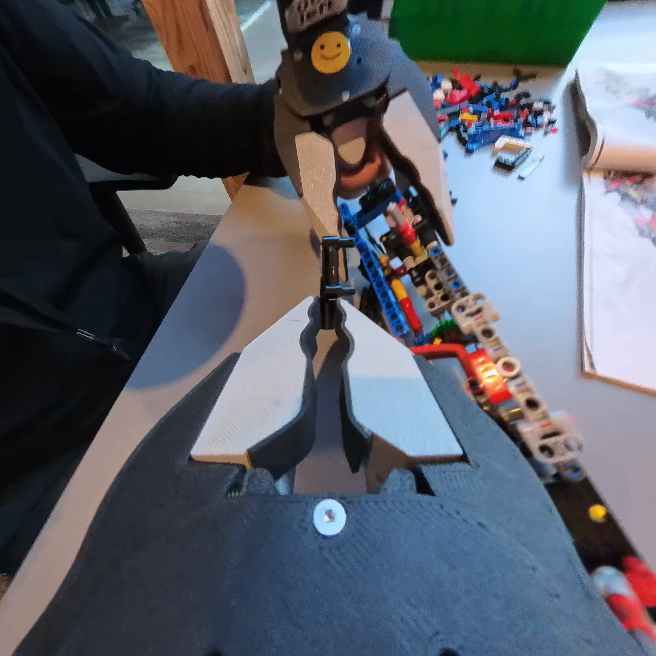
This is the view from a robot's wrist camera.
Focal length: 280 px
> If you stretched a string from point (580, 300) straight to point (518, 200), how long would it be, in centimeters?
13 cm
> Could you estimate how far point (560, 489) is from the camera, in centimeters?
10 cm
> how far is point (329, 284) from point (560, 489) in real life
I need it in centimeters.
13 cm
> i need the depth for point (603, 312)
I need it in centimeters.
22 cm
